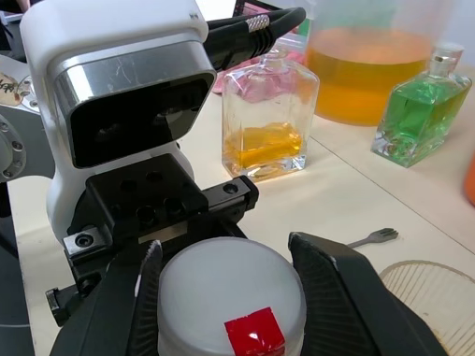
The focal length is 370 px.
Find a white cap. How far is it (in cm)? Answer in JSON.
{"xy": [224, 285], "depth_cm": 8.8}
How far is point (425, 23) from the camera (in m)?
0.454
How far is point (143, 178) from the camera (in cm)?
13.4
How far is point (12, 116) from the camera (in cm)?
17.8
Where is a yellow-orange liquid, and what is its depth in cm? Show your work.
Location: (253, 149)
Endpoints: (222, 158), (301, 145)
Size in the image = sqrt((301 - 222)^2 + (158 - 145)^2) = 80 px
Actual size ≈ 9.4 cm
Distance = focal length * actual size / size in the image = 370 * 9.4 / 80 = 43.5 cm
